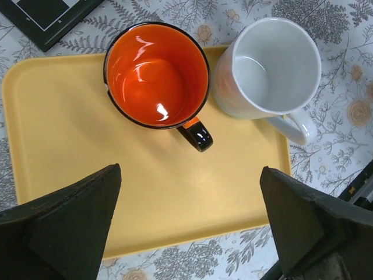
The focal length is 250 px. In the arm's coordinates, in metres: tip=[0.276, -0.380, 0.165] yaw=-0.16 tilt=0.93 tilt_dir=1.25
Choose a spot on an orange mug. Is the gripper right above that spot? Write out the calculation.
Orange mug: at (156, 72)
Going straight down, the gripper lands at: (166, 163)
Offset right in the image ≈ -0.013 m
Offset up in the image ≈ 0.103 m
Image right, in the arm's axes = (cos(yaw), sin(yaw)) = (cos(-0.16), sin(-0.16)) = (0.987, -0.159)
Image up, in the arm's axes = (-sin(yaw), cos(yaw)) = (0.159, 0.987)
Move = offset right × image right + offset up × image up = -0.013 × (0.987, -0.159) + 0.103 × (0.159, 0.987) = (0.004, 0.104) m
Target = tip + move = (0.276, -0.380) + (0.004, 0.104) = (0.280, -0.276) m
Length of the move = √(0.004² + 0.104²) = 0.104 m
Lined up (within 0.02 m)? 0.104 ≥ 0.02, so no
